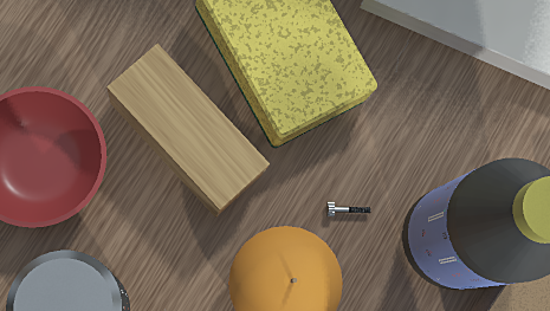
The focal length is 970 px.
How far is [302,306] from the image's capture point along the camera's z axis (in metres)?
0.530

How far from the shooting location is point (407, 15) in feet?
1.986

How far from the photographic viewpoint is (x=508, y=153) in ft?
2.030

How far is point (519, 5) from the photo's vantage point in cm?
61.2

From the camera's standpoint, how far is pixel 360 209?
0.595 m

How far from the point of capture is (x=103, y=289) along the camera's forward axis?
44.4cm

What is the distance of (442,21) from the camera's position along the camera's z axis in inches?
23.79

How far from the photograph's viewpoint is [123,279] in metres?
0.577
